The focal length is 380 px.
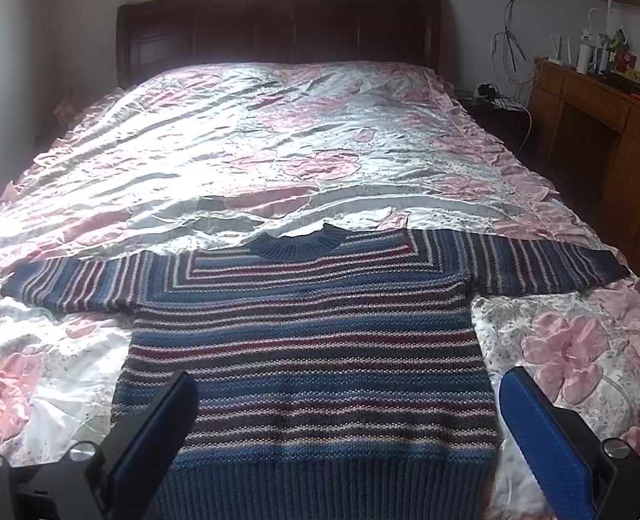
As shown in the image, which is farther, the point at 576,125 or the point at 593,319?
the point at 576,125

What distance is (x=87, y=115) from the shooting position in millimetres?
1427

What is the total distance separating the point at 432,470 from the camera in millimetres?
347

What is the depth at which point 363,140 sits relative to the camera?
109.6 cm

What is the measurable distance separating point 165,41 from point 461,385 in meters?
2.043

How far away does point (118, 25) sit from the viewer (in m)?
1.552

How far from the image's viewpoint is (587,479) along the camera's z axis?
0.059 metres

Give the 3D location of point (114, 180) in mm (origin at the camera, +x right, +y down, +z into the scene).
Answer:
(-596, -226, 953)

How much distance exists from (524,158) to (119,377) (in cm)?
227.9

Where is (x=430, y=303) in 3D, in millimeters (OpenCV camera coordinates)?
(163, 65, 538)

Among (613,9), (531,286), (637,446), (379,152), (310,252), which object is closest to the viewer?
(637,446)

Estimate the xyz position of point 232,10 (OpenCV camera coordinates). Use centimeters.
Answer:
(-47.3, -127.5, 159.0)

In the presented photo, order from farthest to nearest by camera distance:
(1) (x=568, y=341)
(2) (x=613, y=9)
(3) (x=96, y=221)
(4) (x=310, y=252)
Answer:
(2) (x=613, y=9), (3) (x=96, y=221), (4) (x=310, y=252), (1) (x=568, y=341)

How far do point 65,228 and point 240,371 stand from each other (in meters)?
0.633

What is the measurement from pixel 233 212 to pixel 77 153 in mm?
745

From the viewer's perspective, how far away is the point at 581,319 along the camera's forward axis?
0.486 meters

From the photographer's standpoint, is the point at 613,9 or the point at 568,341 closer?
the point at 568,341

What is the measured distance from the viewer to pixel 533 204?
2.552 feet

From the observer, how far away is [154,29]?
159.2 cm

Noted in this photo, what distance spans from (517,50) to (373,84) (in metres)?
1.162

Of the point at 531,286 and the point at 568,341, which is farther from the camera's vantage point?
the point at 531,286

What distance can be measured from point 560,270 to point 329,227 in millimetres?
451

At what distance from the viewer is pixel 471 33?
5.853ft
